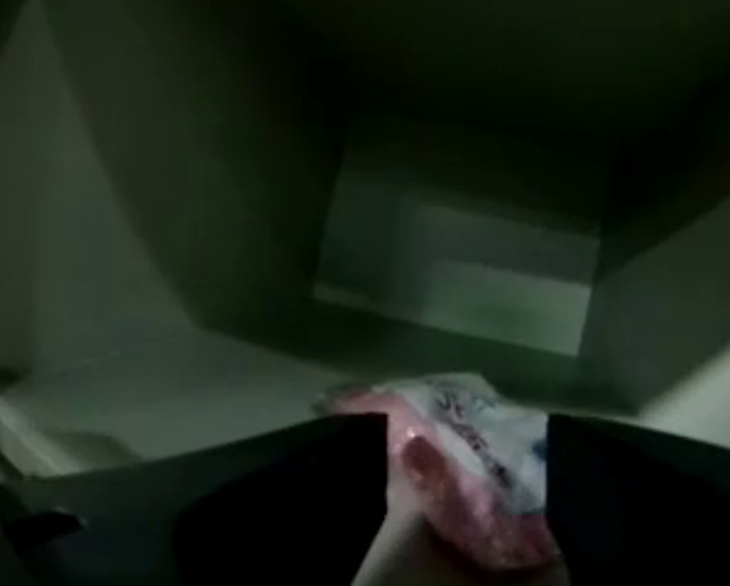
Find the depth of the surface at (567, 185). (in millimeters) around 355mm
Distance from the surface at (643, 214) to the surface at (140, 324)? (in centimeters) around 37.8cm
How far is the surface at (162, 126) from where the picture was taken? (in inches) around 7.5in
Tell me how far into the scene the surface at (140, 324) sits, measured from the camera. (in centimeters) around 22.3cm
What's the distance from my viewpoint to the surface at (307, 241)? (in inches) around 16.3in
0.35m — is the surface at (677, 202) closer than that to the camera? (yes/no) yes
